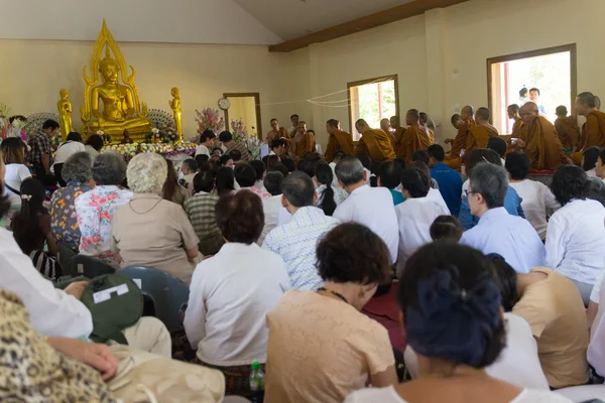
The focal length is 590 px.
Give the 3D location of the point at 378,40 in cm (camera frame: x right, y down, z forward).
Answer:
(145, -306, 1131)

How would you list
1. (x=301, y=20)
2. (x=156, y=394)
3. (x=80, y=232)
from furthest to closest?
(x=301, y=20)
(x=80, y=232)
(x=156, y=394)

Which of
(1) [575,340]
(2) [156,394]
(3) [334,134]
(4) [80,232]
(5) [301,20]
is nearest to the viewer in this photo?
(2) [156,394]

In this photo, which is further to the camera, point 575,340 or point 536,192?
point 536,192

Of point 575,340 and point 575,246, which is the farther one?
point 575,246

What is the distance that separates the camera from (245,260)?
234 centimetres

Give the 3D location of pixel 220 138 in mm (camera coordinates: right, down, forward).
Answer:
(-1149, -881, 8305)

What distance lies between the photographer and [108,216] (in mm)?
3434

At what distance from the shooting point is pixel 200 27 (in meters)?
12.6

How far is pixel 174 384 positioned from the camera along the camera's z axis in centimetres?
136

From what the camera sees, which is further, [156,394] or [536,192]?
[536,192]

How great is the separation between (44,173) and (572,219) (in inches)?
295

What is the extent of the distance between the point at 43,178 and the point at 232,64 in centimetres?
596

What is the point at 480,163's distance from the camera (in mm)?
3053

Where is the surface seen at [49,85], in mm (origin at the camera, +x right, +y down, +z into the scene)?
(-4831, -2227, 11359)

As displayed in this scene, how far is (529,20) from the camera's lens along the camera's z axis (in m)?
8.59

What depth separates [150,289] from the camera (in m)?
2.72

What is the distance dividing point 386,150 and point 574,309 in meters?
7.00

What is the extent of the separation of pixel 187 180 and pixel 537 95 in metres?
5.50

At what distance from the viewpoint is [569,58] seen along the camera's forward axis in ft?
27.1

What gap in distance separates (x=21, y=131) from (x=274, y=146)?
3.97 metres

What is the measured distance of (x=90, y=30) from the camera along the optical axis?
37.7 feet

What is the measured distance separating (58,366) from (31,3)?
37.3 ft
